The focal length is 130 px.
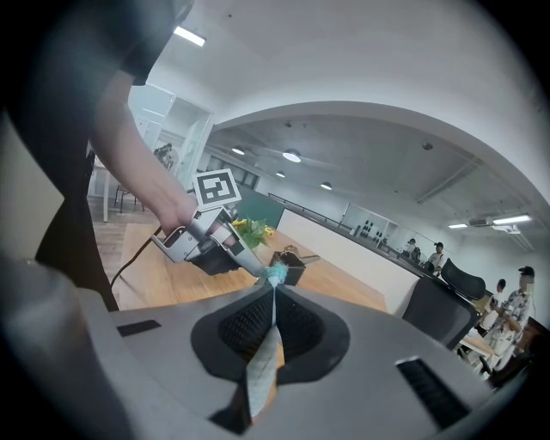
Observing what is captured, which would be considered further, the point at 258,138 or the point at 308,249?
the point at 258,138

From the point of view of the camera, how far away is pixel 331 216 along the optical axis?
201.24 inches

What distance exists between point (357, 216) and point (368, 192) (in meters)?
1.11

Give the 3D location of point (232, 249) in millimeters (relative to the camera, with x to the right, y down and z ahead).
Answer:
(-66, 45, 189)

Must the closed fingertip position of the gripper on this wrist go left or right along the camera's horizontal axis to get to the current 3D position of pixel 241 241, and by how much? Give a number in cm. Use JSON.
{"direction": "left", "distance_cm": 4.6}

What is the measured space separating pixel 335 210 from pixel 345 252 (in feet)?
15.28

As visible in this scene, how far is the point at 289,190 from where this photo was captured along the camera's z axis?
5.42m

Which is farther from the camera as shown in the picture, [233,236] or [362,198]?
[362,198]

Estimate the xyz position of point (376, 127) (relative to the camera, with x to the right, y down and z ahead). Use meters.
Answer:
(2.227, -2.048, 2.081)

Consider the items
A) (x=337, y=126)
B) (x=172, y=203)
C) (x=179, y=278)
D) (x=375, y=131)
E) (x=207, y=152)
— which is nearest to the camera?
(x=172, y=203)

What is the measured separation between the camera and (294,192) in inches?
212.36

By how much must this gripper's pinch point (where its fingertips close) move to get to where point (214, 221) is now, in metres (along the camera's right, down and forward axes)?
(-0.086, -0.051, 0.079)

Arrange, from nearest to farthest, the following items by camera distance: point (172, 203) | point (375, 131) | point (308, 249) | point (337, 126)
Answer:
1. point (172, 203)
2. point (308, 249)
3. point (375, 131)
4. point (337, 126)

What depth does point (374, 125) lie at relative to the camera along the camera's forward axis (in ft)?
6.77

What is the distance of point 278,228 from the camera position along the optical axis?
3.794 ft

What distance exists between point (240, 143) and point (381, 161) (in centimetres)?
510.6

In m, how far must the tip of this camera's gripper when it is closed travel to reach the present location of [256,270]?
0.10

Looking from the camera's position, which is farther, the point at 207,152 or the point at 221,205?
the point at 207,152

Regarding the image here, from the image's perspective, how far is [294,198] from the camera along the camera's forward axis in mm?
5426

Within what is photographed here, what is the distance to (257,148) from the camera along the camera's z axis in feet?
15.83

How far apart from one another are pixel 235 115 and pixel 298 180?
3576 mm

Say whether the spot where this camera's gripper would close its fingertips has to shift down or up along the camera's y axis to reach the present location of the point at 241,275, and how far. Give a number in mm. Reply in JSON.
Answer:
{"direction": "down", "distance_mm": 145}

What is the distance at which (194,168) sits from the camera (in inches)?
106.96

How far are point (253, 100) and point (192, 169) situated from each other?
2.04 m

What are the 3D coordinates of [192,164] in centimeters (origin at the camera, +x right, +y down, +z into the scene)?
(-199.1, -131.7, 263.5)

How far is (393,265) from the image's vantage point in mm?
623

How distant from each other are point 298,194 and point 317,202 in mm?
851
